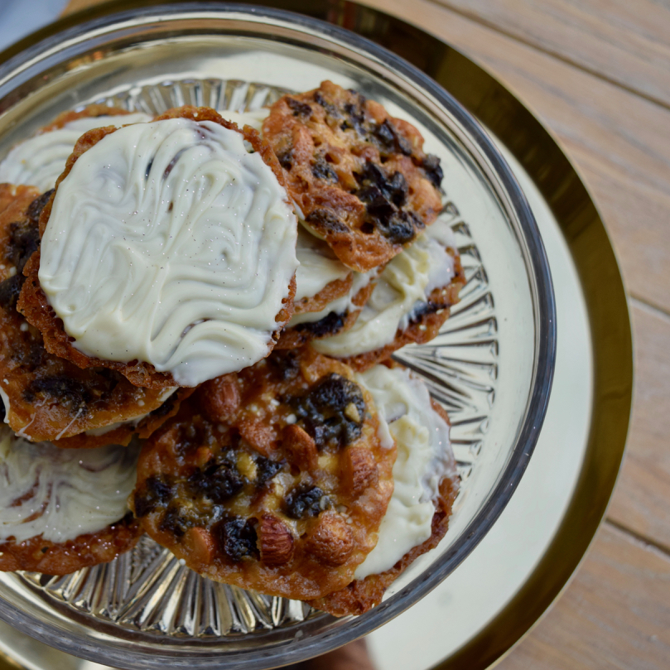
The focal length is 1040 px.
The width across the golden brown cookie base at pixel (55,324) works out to 7 centimetres.
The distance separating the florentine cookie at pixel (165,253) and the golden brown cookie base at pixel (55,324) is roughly 3 centimetres.
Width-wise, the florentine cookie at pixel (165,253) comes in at 7 centimetres.
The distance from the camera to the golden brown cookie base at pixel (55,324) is 25 centimetres.
